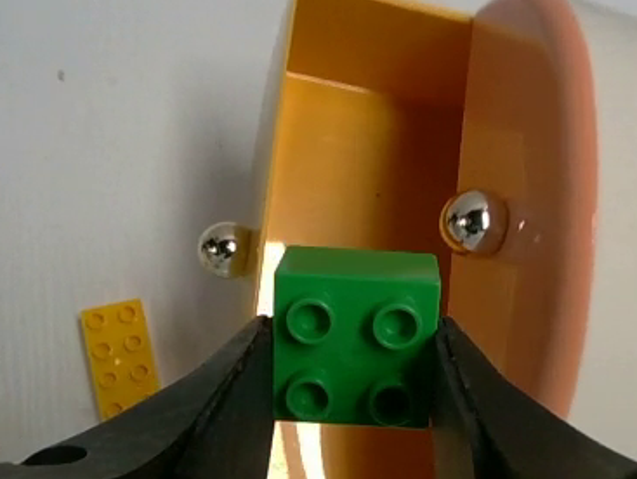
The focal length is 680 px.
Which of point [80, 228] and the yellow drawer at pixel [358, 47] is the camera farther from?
point [80, 228]
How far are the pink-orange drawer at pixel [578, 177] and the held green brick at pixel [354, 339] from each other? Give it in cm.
8.6 cm
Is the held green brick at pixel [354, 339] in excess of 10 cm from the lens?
yes
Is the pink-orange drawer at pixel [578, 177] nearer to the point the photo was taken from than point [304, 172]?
yes
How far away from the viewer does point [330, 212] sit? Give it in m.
0.323 m
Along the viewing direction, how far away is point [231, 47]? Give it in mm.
454 mm
